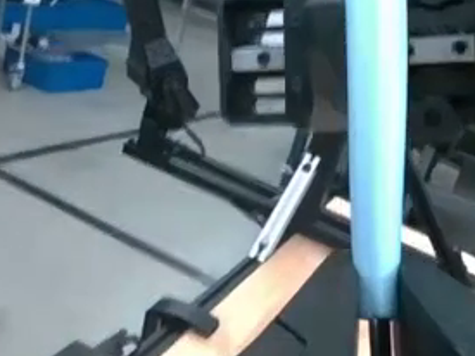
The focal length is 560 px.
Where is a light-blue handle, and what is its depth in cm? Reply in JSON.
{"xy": [370, 87], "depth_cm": 9.4}
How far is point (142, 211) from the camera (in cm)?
239.6
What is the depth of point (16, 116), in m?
2.94
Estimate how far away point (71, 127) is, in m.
3.05
